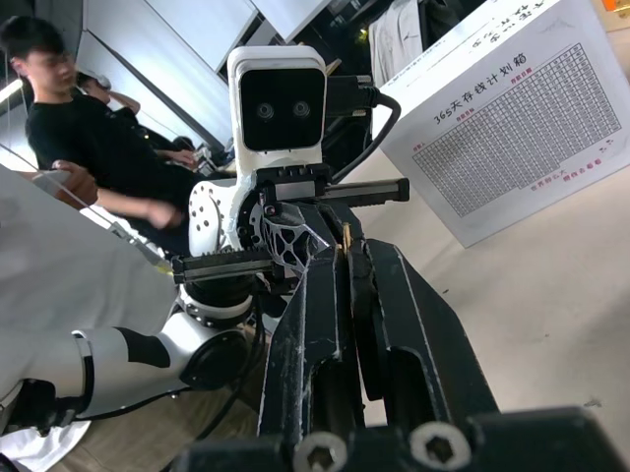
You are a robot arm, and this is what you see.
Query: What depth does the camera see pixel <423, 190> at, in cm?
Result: around 34.3 cm
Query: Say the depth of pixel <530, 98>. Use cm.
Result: around 27.9 cm
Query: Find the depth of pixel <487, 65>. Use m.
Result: around 0.275 m
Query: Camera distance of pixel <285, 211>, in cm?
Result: around 17.1 cm
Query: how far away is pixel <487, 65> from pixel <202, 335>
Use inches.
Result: around 12.6 in
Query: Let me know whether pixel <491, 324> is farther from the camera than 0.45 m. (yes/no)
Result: no
